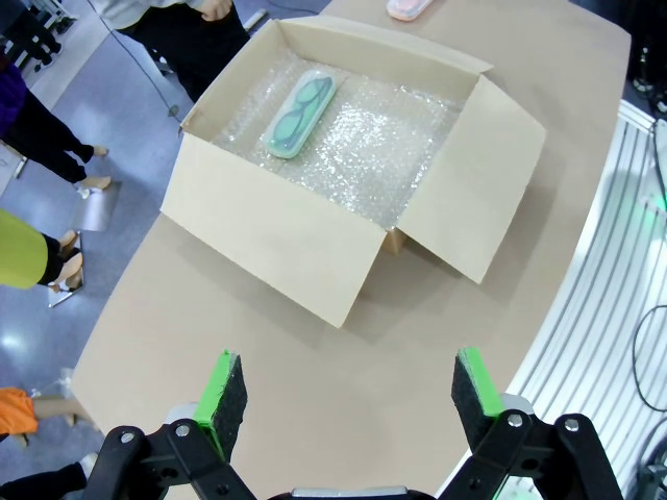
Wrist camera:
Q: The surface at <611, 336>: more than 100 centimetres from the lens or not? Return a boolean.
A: False
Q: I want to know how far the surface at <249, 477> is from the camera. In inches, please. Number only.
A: 18.1
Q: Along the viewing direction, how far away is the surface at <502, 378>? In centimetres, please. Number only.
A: 42.9
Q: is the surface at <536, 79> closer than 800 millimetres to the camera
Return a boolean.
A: True
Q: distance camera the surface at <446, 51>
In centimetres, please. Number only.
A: 51.3
